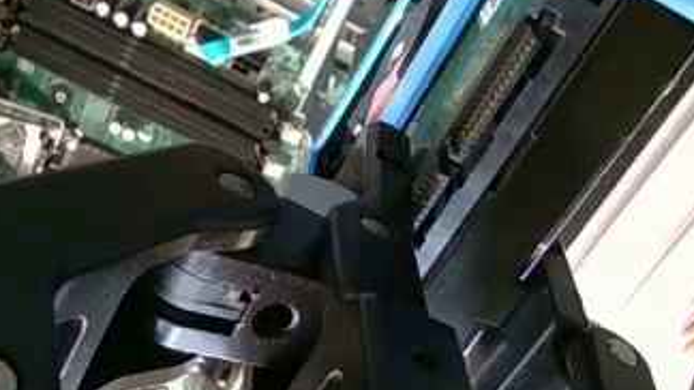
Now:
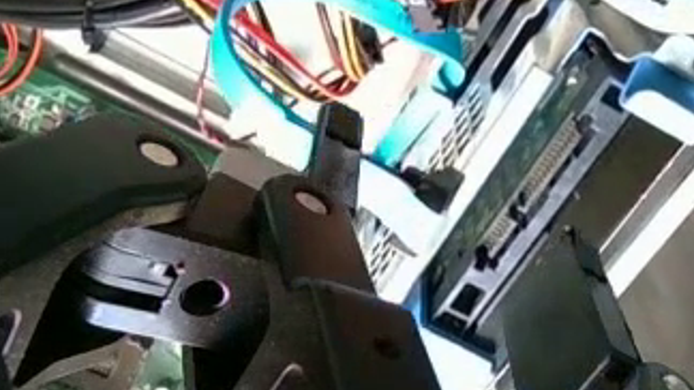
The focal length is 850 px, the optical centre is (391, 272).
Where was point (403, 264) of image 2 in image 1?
out of view
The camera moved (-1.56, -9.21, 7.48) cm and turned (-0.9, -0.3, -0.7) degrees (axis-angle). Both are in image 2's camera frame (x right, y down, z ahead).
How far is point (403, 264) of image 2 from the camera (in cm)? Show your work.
In image 1: out of view, so can't triangulate
Estimated depth ≈ 19.3 cm
